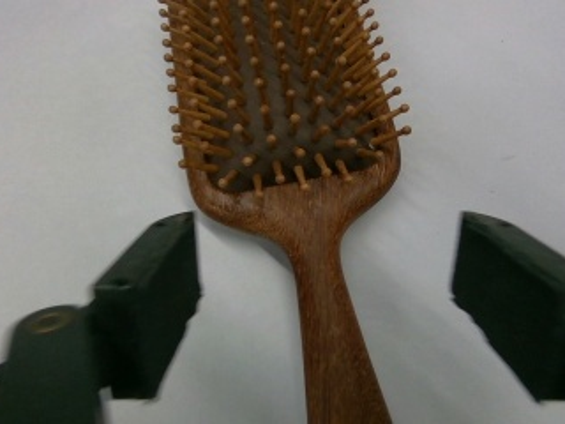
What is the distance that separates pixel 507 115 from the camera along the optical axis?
16.7cm

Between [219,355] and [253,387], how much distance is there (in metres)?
0.02

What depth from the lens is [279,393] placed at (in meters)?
0.13

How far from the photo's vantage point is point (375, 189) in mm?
127

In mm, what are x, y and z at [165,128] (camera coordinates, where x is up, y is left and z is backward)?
(36, 51, -168)

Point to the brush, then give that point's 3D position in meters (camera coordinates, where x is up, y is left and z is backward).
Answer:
(290, 113), at (0.034, -0.003, -0.132)

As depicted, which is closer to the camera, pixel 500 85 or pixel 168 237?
pixel 168 237

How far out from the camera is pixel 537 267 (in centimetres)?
6.8

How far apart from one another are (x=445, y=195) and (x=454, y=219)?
0.036 feet

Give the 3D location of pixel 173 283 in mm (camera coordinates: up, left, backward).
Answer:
(-15, 22, -79)

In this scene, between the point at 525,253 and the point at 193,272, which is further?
the point at 193,272

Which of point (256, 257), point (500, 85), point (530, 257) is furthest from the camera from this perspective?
point (500, 85)

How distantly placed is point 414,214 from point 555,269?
88 mm

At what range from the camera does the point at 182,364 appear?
0.450 feet

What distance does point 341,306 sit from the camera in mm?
110

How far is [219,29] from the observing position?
0.491 ft

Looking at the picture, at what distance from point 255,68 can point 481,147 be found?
101mm

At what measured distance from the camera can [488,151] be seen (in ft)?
0.53
